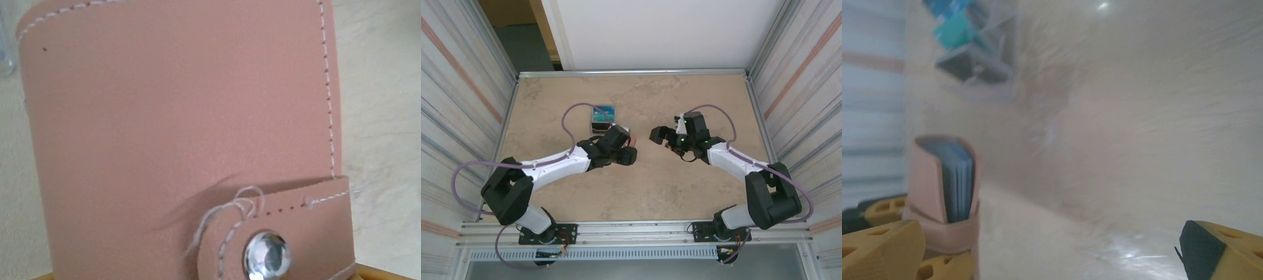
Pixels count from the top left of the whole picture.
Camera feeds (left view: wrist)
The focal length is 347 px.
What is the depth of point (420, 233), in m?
0.197
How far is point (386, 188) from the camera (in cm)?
19.7
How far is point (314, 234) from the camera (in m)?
0.065
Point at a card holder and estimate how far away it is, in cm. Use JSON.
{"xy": [174, 119], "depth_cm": 5.9}
